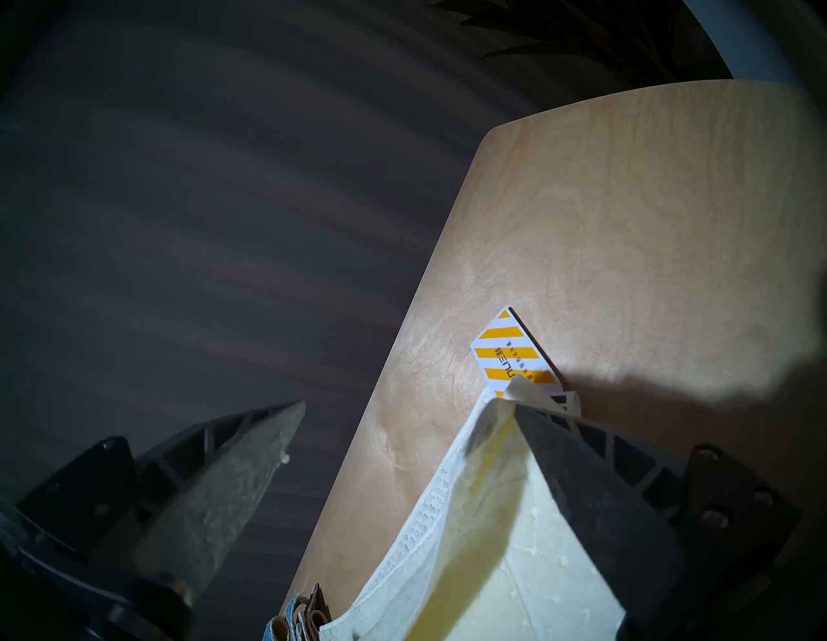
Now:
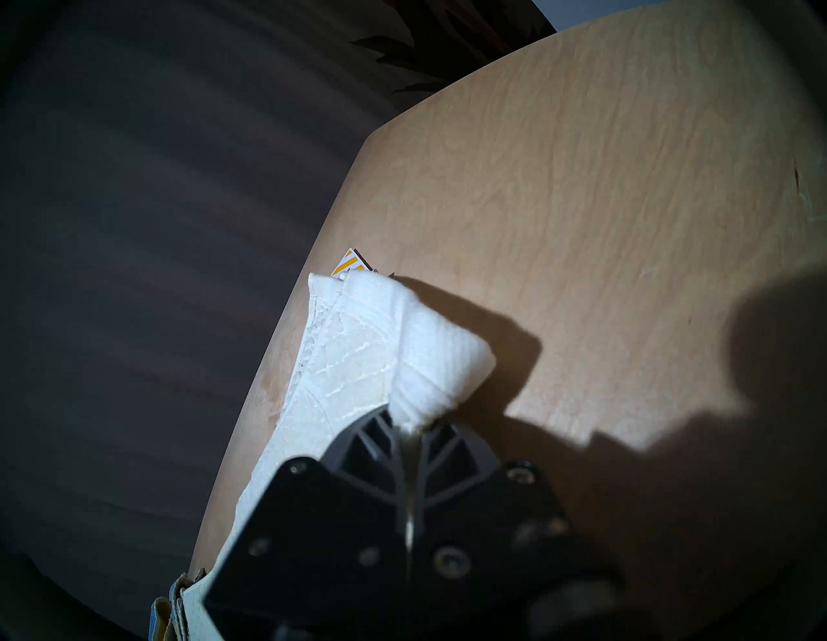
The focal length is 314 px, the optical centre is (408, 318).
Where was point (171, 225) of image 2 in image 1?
[259, 221]
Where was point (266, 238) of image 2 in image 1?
[354, 227]
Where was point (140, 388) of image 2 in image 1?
[239, 377]
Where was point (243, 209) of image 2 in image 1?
[330, 199]
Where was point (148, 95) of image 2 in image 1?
[216, 84]
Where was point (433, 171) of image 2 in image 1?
[631, 231]
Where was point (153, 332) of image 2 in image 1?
[250, 326]
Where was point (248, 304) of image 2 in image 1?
[339, 295]
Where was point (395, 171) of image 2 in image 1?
[555, 205]
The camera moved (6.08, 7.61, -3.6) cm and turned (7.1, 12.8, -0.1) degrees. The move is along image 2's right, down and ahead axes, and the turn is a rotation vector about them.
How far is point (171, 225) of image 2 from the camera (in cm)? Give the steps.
In image 1: (259, 221)
Lens distortion: too large to triangulate
Depth by eye ≈ 68.3 cm
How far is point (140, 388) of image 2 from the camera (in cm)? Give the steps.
In image 1: (239, 377)
Lens distortion: too large to triangulate
Depth by eye ≈ 73.3 cm
